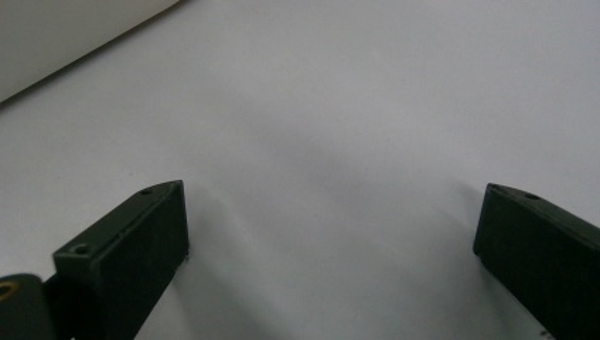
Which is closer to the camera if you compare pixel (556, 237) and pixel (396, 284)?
pixel (556, 237)
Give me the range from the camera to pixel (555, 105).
0.131 meters
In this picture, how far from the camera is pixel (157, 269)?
0.072 meters
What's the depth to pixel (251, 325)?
0.098 meters
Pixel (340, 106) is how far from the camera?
0.130 meters
